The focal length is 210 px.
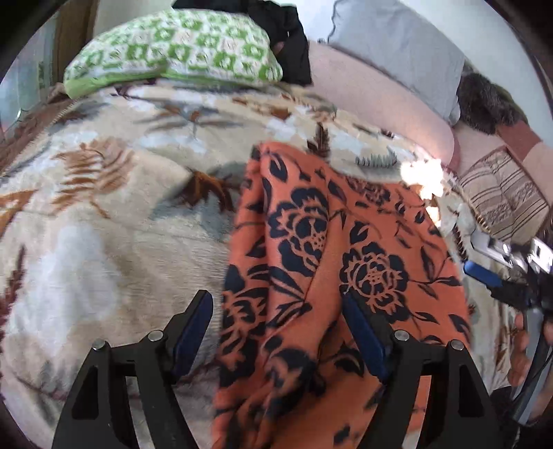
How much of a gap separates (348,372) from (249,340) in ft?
0.186

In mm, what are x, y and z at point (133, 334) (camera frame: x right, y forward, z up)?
(-92, 104, -62)

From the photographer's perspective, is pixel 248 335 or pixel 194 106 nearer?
pixel 248 335

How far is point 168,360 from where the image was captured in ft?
0.201

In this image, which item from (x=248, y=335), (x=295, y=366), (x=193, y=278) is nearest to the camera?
(x=295, y=366)

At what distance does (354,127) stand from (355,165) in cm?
20.4

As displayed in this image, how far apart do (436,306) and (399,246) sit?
0.222 feet

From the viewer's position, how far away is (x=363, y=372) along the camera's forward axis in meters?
0.092

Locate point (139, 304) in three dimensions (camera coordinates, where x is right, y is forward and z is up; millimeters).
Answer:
(-92, 116, -45)

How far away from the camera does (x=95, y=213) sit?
0.128 m

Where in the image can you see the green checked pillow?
(173, 59)

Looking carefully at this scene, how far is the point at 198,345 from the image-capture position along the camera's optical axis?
84 mm

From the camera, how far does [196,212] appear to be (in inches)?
7.08

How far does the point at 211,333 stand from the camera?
126mm

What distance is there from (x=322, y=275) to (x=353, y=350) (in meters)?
0.048

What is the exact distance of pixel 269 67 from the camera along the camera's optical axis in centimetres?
33.6

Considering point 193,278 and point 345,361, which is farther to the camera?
point 193,278

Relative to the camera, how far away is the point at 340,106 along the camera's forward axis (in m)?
0.488
